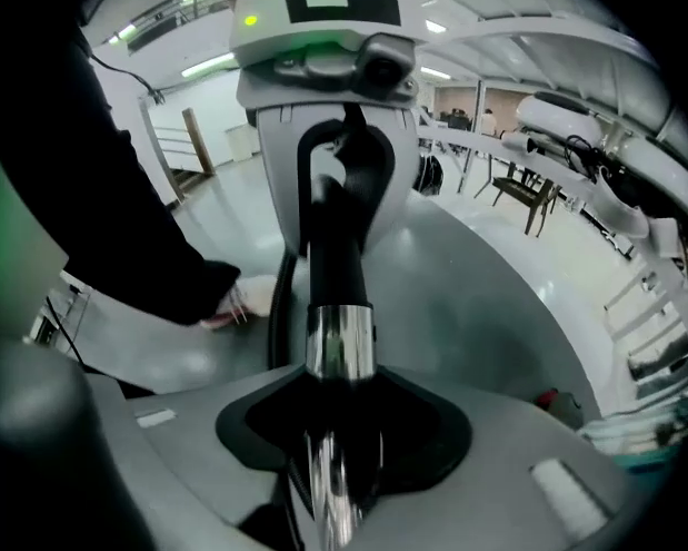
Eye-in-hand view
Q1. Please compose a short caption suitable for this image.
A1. Fisheye view of a device in a bright indoor workspace

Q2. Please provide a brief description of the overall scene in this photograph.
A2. The photograph is a wide-angle view of a bright indoor space with a smooth, glossy grey floor and pale walls. A grey and black device with a shiny metal shaft fills the centre of the foreground, and a person's dark-clothed leg extends in from the left. Furniture, cables and assorted equipment are visible in the background on the right.

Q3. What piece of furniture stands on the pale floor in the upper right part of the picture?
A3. A dark chair

Q4. How much distance separates the camera from the spot at x=255, y=163? Reply in plain English.
A4. 84.3 inches.

Q5. Quick one: depth of the white shoe located at x=250, y=299? Reply in plain English.
A5. That's 13.1 inches.

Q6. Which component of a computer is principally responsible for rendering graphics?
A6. The graphics processing unit (GPU)

Q7. Find the distance between the chrome wand tube located at x=340, y=342 and the camera. Reply in plain English.
A7. Its depth is about 3.3 inches.

